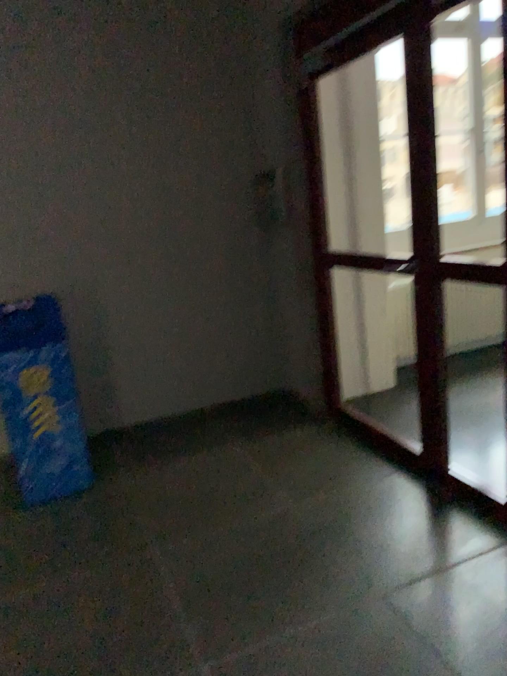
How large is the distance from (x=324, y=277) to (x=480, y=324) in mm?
1765

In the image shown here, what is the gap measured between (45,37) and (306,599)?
3.24m

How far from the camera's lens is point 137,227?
362 centimetres

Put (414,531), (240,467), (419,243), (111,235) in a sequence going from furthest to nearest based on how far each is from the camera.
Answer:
1. (111,235)
2. (240,467)
3. (419,243)
4. (414,531)

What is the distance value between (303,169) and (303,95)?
0.41 m

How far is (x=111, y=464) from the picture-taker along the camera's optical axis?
3.37 meters

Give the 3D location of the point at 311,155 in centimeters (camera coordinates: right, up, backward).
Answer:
(35, 104, -336)

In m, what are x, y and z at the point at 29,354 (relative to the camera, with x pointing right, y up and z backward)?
(-1.13, -0.12, -2.85)

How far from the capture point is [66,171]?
134 inches

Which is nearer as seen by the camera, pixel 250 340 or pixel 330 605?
pixel 330 605

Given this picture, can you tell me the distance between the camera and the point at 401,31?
2.37 meters

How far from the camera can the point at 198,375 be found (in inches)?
155

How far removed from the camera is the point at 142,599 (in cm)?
216

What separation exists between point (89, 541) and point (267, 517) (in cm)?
82

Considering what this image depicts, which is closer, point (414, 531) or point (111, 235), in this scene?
point (414, 531)

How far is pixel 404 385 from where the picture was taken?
170 inches

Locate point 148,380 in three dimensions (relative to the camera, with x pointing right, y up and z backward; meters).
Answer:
(-0.71, -0.34, -3.82)

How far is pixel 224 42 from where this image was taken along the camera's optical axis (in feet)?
11.9

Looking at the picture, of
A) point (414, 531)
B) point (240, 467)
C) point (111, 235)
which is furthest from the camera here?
point (111, 235)

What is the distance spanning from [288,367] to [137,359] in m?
1.06

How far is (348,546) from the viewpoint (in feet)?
7.67

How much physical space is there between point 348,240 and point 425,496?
183cm

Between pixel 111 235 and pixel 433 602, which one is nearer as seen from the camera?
pixel 433 602
